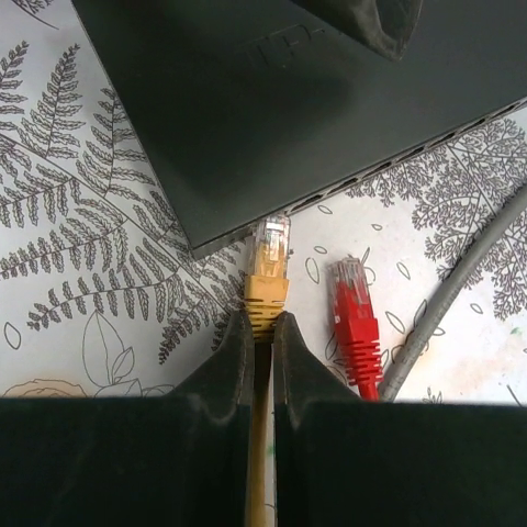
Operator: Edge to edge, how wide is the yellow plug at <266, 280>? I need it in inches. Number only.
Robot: 0.5
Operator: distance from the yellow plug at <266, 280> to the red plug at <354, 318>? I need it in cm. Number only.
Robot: 3.3
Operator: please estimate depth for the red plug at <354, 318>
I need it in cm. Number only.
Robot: 14.7
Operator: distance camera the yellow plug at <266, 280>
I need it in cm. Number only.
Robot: 14.1
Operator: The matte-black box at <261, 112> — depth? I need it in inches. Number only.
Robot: 5.4
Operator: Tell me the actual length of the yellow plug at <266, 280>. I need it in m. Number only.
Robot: 0.040
